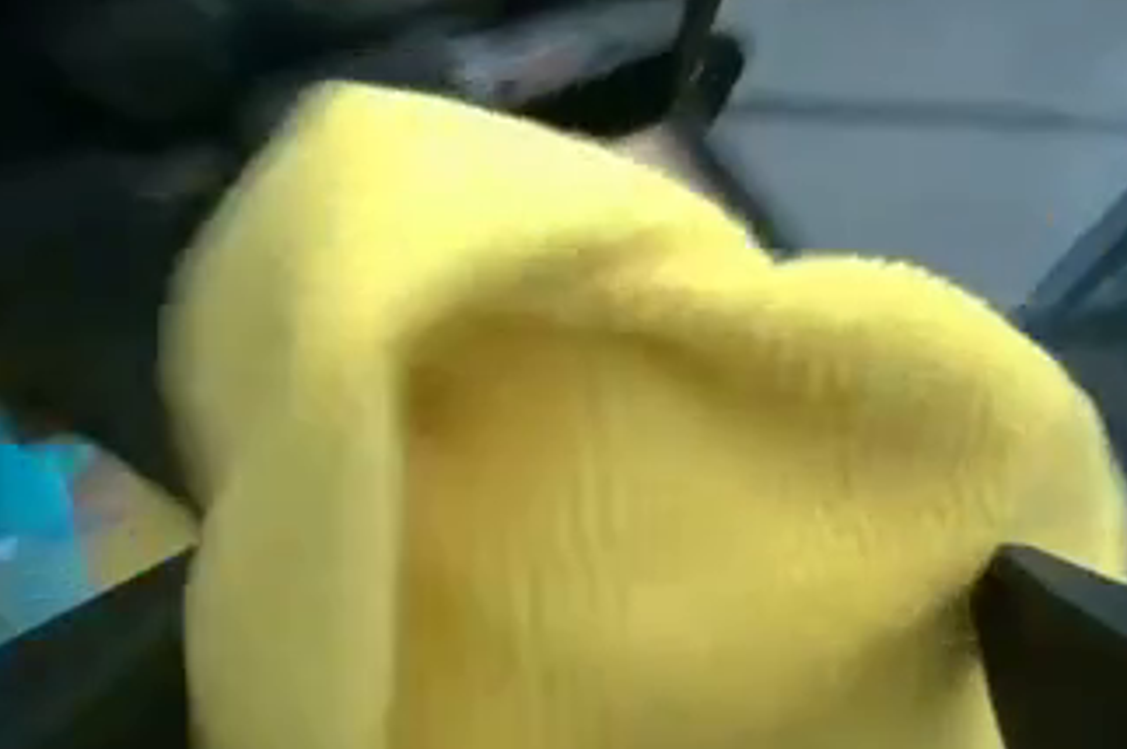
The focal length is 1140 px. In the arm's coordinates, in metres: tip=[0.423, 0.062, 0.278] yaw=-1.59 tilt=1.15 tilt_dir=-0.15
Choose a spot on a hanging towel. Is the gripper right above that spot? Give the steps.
Hanging towel: at (593, 551)
Where the gripper would land: (639, 573)
Error right in the picture ≈ -0.009 m
Error up in the picture ≈ -0.008 m
Picture right, in the arm's axes = (cos(yaw), sin(yaw)) = (cos(-1.59), sin(-1.59)) = (-0.019, -1.000)
Picture up, in the arm's axes = (-sin(yaw), cos(yaw)) = (1.000, -0.019)
Move = error right × picture right + error up × picture up = -0.009 × (-0.019, -1.000) + (-0.008) × (1.000, -0.019) = (-0.008, 0.009) m
New position = tip + move = (0.423, 0.062) + (-0.008, 0.009) = (0.415, 0.071) m
Distance to move = √((-0.008)² + 0.009²) = 0.012 m
Lined up (within 0.02 m)? 0.012 < 0.02, so yes
